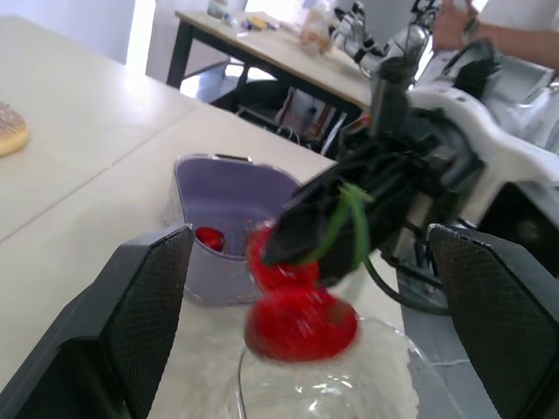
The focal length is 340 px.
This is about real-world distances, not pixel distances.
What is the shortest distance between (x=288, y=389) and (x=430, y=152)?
222 millimetres

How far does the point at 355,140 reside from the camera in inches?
6.22

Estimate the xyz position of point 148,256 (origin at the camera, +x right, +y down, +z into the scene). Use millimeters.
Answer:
(-28, 10, 71)

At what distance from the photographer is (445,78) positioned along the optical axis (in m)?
0.171

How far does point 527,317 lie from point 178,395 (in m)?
0.239

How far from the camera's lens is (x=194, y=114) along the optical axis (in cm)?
61.6

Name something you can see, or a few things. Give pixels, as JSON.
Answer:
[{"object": "lilac plastic colander", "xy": [229, 188]}]

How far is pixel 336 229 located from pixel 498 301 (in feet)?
0.180

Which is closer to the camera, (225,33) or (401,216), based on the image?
(401,216)

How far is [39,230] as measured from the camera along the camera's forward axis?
30.3 centimetres

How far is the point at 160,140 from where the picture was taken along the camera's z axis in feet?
1.636

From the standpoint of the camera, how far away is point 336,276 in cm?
12.8

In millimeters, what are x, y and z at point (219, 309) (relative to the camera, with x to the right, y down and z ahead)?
(-55, 91, 309)

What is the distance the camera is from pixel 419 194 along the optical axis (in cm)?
14.6

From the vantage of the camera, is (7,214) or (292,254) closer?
(292,254)

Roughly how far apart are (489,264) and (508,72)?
15.2 centimetres

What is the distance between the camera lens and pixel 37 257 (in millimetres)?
282

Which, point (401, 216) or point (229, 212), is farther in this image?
point (229, 212)
